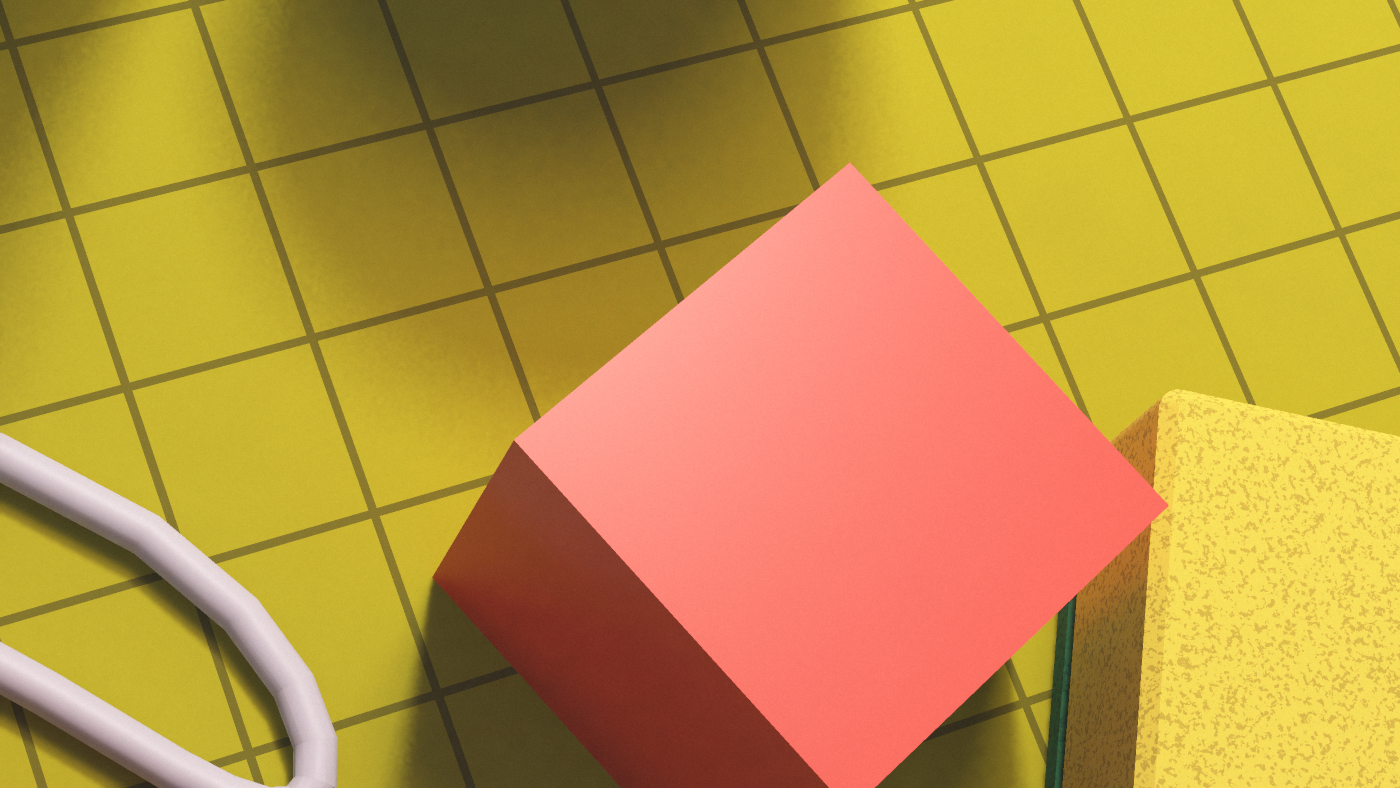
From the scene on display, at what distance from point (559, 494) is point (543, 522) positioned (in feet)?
0.034

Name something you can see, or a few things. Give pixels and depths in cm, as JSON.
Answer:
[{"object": "cube", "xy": [793, 516], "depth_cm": 34.2}]

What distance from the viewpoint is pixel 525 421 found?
399mm

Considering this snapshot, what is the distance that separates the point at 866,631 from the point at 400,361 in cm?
8.9

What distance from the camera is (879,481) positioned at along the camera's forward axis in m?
0.346

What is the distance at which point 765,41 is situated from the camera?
42.9cm

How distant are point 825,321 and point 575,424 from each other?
1.35 inches

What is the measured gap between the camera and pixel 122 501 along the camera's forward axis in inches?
14.81

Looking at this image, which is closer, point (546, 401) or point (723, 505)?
point (723, 505)

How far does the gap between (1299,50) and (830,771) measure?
0.171 meters

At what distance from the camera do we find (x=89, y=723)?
365 millimetres

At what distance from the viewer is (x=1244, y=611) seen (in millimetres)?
376

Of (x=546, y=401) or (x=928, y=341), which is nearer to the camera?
(x=928, y=341)

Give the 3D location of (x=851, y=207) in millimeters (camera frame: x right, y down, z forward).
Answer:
(18, -23, 358)

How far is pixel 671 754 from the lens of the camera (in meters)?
0.363

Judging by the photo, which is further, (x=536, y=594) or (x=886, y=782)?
(x=886, y=782)

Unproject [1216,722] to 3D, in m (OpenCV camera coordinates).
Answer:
(0.065, 0.041, 0.370)

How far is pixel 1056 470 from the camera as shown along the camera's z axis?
0.353 metres
